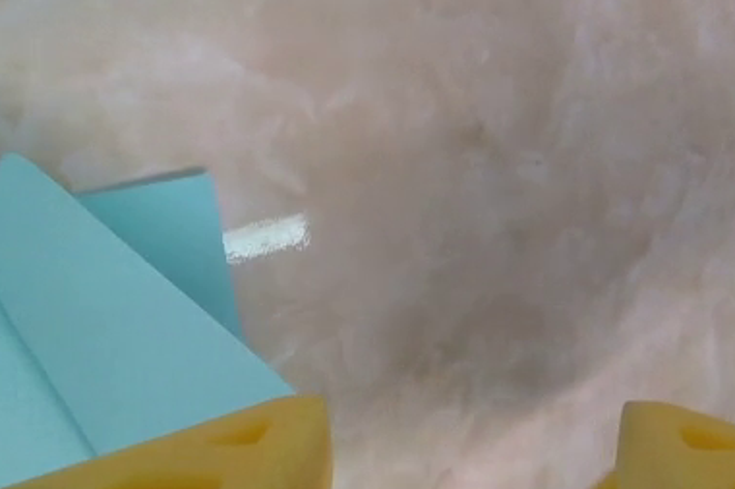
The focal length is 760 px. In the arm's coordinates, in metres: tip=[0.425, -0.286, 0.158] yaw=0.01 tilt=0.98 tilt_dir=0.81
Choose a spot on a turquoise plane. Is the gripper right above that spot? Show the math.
Turquoise plane: pixel (37, 345)
Going straight down, the gripper lands at: (86, 363)
Gap right in the image ≈ -0.009 m
Gap up in the image ≈ 0.005 m
Image right, in the arm's axes = (cos(yaw), sin(yaw)) = (cos(0.01), sin(0.01)) = (1.000, 0.010)
Image up, in the arm's axes = (-sin(yaw), cos(yaw)) = (-0.010, 1.000)
Move = gap right · image right + gap up · image up = -0.009 · (1.000, 0.010) + 0.005 · (-0.010, 1.000) = (-0.009, 0.005) m
Target = tip + move = (0.425, -0.286) + (-0.009, 0.005) = (0.416, -0.281) m
Length of the move = √((-0.009)² + 0.005²) = 0.010 m
Lined up (within 0.02 m)? 0.010 < 0.02, so yes
